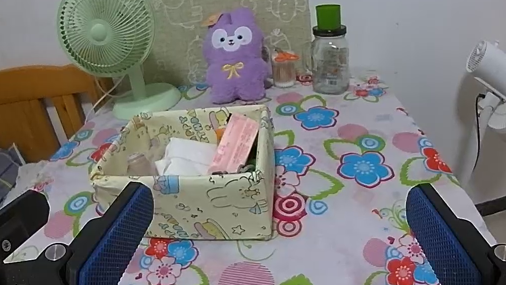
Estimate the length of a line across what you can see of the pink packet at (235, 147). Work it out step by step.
Actual size ~ 3.9 cm
Endpoints: (220, 141), (249, 153)
Size in pixels = sqrt((249 - 220)**2 + (153 - 141)**2) = 31 px
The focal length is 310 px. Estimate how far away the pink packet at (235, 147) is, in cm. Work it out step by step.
Depth = focal length * actual size / size in pixels = 310 * 3.9 / 31 = 39.0 cm
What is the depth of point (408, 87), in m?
0.820
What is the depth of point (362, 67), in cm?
79.7
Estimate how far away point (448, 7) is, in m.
0.729
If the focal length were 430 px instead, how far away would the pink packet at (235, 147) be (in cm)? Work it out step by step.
Depth = focal length * actual size / size in pixels = 430 * 3.9 / 31 = 54.1 cm
